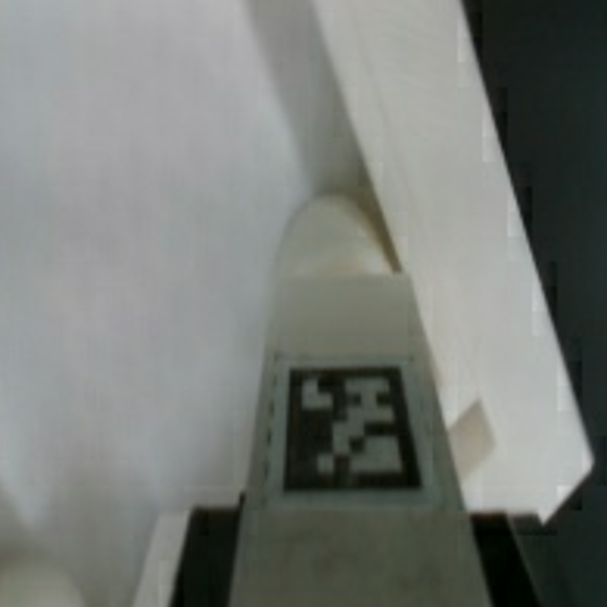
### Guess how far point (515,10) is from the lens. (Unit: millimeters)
132 mm

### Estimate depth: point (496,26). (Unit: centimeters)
13.2 cm

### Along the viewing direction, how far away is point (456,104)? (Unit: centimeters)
10.9 cm

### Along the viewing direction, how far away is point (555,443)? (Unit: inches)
5.0 in

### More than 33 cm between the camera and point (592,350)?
No

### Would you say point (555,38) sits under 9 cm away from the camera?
No

